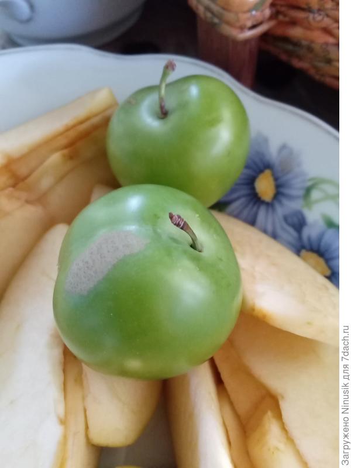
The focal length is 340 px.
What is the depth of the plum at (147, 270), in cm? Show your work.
Edges: (147, 184), (147, 379)
True size ≈ 4.8 cm
Size in the image = 379 - 184 = 195 px
Depth = focal length × true size / size in the image = 340 × 4.8 / 195 = 8.4 cm
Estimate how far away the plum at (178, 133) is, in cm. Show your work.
Edges: (111, 117), (248, 153)
True size ≈ 4.7 cm
Size in the image = √((248 - 111)² + (153 - 117)²) = 142 px
Depth = focal length × true size / size in the image = 340 × 4.7 / 142 = 11.3 cm
